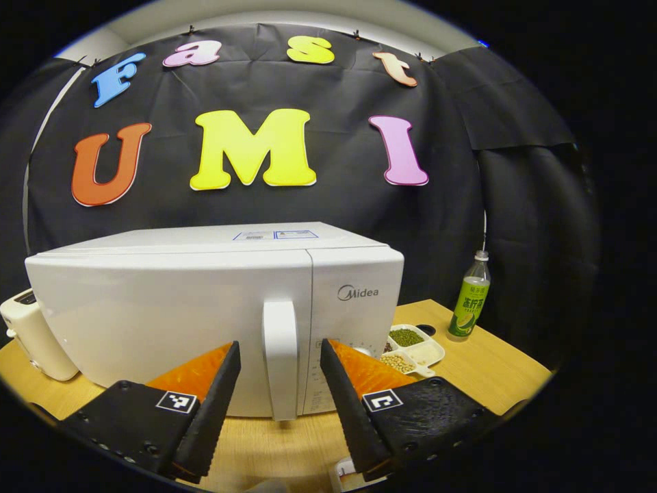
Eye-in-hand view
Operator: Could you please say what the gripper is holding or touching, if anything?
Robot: It doesn't appear to be gripping anything, though it is right by the white appliance's handle.
Operator: How far is the microwave seen at <176, 322> from the spot at <408, 221> in mm?
Robot: Approximately 641mm.
Operator: Looking at this photo, what's the depth of the spot at <371, 370> in mm?
Robot: Approximately 101mm.
Operator: What is the distance between the camera and the microwave seen at <176, 322> in mm?
Robot: Approximately 117mm.
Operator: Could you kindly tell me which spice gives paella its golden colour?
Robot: Saffron
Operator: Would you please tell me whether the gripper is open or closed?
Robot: The gripper is open.
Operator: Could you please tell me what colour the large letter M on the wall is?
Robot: The large letter M is yellow.
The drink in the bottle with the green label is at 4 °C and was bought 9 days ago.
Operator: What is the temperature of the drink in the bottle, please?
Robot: 4 °C
